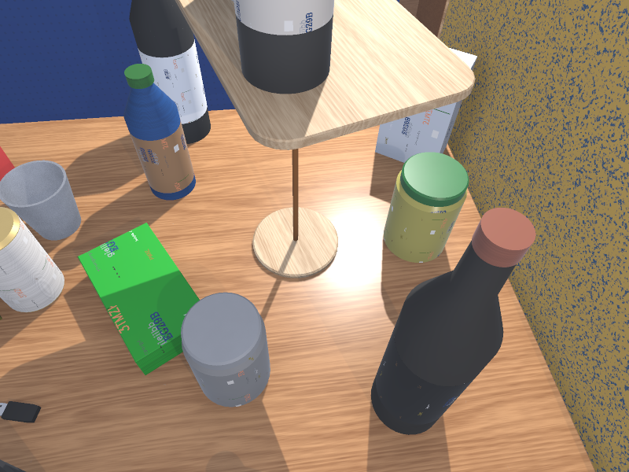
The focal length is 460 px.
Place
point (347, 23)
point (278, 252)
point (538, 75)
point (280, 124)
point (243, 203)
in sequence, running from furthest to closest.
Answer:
point (243, 203), point (278, 252), point (538, 75), point (347, 23), point (280, 124)

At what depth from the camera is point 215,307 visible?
42.6 cm

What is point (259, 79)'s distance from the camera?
291mm

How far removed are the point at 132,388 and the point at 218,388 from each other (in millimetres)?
124

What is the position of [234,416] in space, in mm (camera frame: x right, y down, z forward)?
(-83, 189, 481)

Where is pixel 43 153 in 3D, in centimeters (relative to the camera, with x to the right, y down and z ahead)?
(-41.3, -12.5, 70.2)

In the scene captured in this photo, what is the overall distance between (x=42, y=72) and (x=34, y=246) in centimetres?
63.5

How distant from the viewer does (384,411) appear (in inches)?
18.09

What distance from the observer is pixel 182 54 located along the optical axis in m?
0.612

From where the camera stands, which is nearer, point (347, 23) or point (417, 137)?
point (347, 23)

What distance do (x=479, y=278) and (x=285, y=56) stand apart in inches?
6.91

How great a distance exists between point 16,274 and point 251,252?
26.1 centimetres

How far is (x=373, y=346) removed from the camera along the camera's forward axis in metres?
0.532

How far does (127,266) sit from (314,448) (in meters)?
0.292

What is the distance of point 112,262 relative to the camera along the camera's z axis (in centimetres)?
54.3

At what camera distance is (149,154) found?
0.584 metres

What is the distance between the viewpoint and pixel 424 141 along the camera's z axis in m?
0.666

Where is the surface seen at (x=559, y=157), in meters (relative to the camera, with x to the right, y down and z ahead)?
(0.251, -0.080, 0.472)

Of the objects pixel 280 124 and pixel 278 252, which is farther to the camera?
pixel 278 252

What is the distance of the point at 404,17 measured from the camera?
356mm

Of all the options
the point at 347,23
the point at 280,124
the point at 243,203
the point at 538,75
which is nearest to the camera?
the point at 280,124

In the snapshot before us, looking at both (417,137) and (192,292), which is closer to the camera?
(192,292)

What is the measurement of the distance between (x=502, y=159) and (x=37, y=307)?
0.592 m
